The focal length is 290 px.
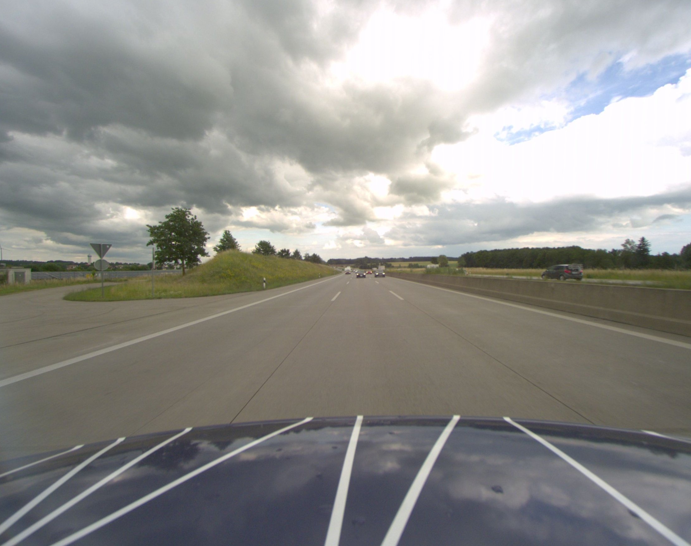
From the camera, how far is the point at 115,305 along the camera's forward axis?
16878 mm

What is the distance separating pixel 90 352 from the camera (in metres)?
6.69

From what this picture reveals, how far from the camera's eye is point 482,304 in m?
11.8

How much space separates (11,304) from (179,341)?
64.2 ft

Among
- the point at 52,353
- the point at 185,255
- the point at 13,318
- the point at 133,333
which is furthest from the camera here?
the point at 185,255

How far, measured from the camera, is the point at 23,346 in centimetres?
752

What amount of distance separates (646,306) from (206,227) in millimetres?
48126

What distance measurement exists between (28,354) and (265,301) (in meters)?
9.89

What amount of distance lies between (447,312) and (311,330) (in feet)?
16.7

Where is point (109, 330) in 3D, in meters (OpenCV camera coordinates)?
(-7.39, 1.80, 9.42)

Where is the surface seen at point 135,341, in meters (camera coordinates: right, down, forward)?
(-5.40, 1.76, 7.68)

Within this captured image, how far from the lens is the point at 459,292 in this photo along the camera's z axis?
17553 millimetres

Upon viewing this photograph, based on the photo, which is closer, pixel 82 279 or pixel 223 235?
pixel 82 279

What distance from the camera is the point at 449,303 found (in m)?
12.5

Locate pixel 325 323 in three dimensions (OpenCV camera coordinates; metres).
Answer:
(-0.60, 1.59, 8.95)

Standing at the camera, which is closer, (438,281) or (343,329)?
(343,329)

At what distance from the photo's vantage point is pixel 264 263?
161ft

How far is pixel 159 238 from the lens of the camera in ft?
128

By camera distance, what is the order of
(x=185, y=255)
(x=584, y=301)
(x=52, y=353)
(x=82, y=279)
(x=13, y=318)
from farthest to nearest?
1. (x=82, y=279)
2. (x=185, y=255)
3. (x=13, y=318)
4. (x=52, y=353)
5. (x=584, y=301)

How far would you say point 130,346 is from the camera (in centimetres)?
715

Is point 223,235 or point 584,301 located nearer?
point 584,301

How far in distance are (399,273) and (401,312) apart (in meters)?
37.2

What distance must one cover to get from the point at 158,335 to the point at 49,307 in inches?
538
